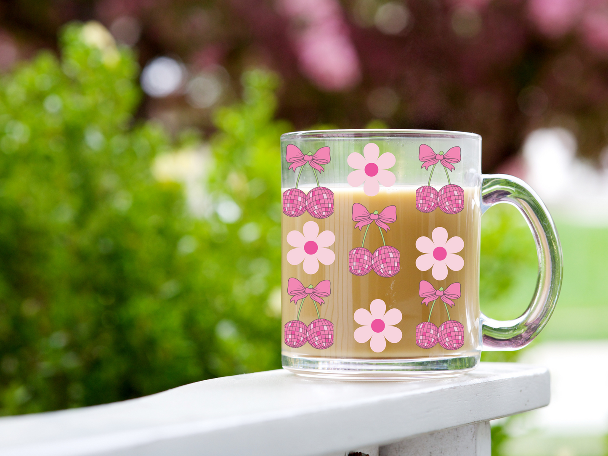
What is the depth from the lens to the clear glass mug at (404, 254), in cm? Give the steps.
Opposite edges: (282, 254), (561, 254)
Physical span across the line of sight ≈ 33.0 cm
Span in pixels = 561 − 282 = 279 px
Focal length ≈ 630 px
Depth = focal length × physical span ÷ span in pixels = 630 × 33.0 ÷ 279 = 74.5 cm
